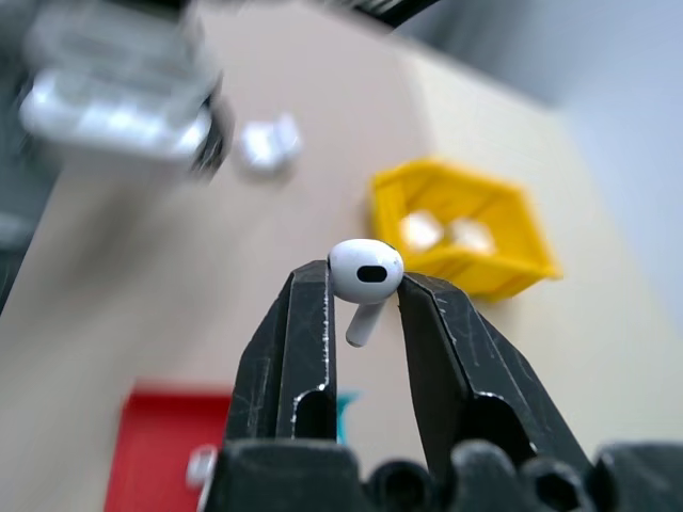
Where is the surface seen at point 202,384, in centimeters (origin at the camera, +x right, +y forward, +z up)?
(-8.7, 27.4, -8.4)

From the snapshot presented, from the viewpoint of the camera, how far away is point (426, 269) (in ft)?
1.183

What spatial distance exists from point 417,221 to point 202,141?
0.304 m

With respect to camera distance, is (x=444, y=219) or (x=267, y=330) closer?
(x=267, y=330)

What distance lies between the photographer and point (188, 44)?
0.435 feet

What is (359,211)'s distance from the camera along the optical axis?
42.4 centimetres

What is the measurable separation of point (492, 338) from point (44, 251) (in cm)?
30.0

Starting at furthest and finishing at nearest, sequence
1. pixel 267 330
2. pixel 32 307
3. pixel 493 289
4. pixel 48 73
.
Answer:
pixel 493 289 > pixel 32 307 > pixel 48 73 > pixel 267 330

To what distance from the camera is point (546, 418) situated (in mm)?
58

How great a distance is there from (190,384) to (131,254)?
4.05 inches

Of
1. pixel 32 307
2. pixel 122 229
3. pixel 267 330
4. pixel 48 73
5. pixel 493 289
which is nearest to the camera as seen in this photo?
pixel 267 330

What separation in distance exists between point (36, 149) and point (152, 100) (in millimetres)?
38

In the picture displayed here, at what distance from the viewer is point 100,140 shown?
0.131m

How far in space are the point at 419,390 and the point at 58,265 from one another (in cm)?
27.9

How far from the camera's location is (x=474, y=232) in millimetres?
457

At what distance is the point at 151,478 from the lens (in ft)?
0.755

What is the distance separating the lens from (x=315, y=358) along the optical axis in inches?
2.41

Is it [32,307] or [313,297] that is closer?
[313,297]

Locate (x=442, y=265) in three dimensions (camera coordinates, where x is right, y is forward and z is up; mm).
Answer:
(90, 358, -9)

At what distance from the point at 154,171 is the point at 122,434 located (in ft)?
0.545

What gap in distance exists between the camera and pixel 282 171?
40.9cm

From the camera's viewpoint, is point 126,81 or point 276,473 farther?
point 126,81

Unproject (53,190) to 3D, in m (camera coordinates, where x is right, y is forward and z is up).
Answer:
(-0.201, 0.299, 0.046)
